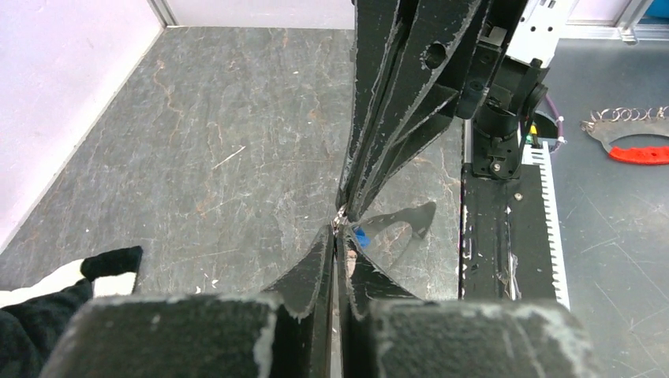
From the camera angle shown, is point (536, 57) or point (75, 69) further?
point (75, 69)

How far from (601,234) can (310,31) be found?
66.4 centimetres

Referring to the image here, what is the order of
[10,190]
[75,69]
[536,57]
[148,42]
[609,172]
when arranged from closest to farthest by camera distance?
[536,57] → [609,172] → [10,190] → [75,69] → [148,42]

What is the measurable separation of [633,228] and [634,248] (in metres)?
0.029

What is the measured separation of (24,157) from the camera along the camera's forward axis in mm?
585

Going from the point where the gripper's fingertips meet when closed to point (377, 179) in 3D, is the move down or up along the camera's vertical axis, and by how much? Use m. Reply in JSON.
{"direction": "up", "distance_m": 0.023}

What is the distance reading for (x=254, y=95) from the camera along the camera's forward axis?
67.0 centimetres

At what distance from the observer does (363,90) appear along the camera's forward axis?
5.56 inches

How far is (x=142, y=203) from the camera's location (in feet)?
1.839

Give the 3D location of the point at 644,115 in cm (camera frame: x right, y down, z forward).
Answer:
(49.0, -12.0, 54.4)

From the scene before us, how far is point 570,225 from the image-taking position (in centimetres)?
46.7

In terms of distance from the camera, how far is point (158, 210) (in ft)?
1.808

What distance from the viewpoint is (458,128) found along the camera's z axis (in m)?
0.577

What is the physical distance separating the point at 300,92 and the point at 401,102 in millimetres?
555

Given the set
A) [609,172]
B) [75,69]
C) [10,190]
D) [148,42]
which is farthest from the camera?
[148,42]

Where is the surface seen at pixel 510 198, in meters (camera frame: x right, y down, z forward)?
(0.249, 0.013, 0.495)

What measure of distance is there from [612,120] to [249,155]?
0.600m

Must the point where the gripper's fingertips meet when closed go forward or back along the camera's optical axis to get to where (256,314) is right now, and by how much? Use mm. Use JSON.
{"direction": "back", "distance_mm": 117}

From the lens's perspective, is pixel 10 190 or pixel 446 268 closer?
pixel 446 268

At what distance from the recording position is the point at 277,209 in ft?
1.736

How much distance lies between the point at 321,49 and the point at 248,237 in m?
0.439

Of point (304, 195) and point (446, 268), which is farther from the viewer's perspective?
point (304, 195)

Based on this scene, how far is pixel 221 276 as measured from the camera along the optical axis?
0.481 m

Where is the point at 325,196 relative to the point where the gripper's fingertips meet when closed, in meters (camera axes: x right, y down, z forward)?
(-0.021, -0.009, 0.383)

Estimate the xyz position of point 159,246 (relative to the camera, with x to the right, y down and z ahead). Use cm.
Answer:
(-27.4, 8.7, 51.6)

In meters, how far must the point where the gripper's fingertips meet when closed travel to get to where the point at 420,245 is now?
0.351

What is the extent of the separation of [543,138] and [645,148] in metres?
0.141
